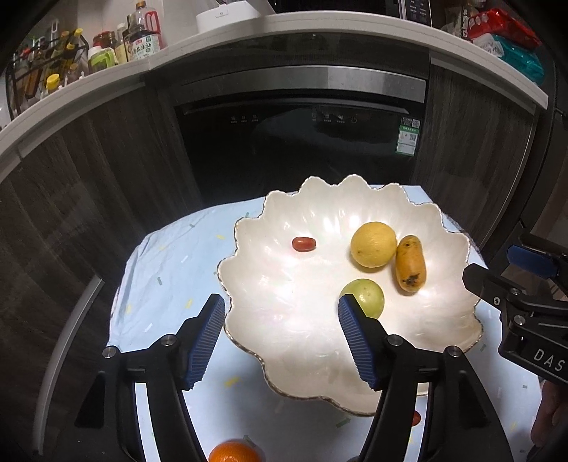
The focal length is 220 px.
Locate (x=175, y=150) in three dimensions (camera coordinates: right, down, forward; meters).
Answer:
(-0.299, -0.262, 0.531)

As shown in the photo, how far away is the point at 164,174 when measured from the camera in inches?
20.82

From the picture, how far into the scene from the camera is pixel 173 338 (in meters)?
0.074

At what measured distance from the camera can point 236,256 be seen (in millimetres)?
222

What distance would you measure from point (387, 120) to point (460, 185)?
0.244 m

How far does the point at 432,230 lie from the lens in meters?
0.236

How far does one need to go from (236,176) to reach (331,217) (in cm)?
36.4

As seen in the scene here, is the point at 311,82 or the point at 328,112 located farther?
the point at 328,112

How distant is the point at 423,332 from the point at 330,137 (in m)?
0.398

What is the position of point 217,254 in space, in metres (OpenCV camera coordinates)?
(-0.089, 0.017, 0.300)

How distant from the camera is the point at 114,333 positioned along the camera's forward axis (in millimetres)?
207

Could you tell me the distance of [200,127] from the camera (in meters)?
0.473

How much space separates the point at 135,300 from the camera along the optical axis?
0.815 feet

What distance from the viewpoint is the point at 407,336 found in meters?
0.190

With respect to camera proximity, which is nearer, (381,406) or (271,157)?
(381,406)

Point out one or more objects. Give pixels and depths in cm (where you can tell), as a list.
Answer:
- orange [234,455]
- scalloped white bowl [248,340]: 16.3 cm
- yellow citrus [372,244]: 22.0 cm
- green fruit [367,295]: 18.8 cm
- small red fruit [304,244]: 27.5 cm
- cloth-covered tabletop [166,263]: 29.2 cm

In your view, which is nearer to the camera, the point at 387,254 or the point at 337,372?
the point at 337,372

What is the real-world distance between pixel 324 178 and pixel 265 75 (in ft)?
0.902
